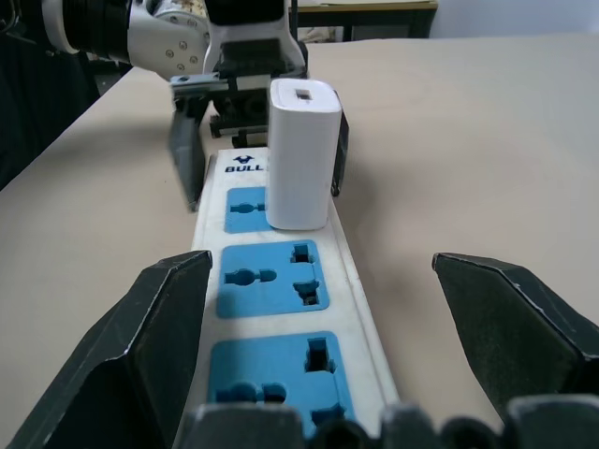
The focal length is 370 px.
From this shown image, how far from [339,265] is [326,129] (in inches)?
1.79

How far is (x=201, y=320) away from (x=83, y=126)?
0.324 metres

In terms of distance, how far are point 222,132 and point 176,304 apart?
15.8 centimetres

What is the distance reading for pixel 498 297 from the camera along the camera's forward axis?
0.074 meters

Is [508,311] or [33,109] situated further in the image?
[33,109]

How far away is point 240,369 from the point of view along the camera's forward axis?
0.087 metres

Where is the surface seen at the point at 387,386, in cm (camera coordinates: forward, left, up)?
(8.8, -2.2, -3.9)

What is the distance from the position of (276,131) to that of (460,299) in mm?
77

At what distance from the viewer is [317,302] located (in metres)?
0.108

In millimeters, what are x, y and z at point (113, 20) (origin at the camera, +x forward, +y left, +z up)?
(259, 128, 144)

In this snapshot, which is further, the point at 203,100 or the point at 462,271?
the point at 203,100

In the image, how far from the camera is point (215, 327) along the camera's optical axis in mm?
98

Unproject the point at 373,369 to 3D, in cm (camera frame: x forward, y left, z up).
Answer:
(9.2, -2.0, -3.6)

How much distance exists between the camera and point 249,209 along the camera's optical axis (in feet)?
0.472

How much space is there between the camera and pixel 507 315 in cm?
7.2

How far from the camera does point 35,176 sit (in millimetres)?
265

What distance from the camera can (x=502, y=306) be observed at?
0.241ft

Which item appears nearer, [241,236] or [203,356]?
[203,356]

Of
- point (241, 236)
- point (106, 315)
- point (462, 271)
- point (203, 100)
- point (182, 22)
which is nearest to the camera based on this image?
point (106, 315)

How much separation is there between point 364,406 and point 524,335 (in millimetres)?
38

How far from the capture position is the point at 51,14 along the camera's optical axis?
250mm

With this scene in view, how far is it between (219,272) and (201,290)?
1.9 centimetres

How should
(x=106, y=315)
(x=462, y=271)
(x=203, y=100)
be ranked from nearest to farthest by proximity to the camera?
(x=106, y=315), (x=462, y=271), (x=203, y=100)
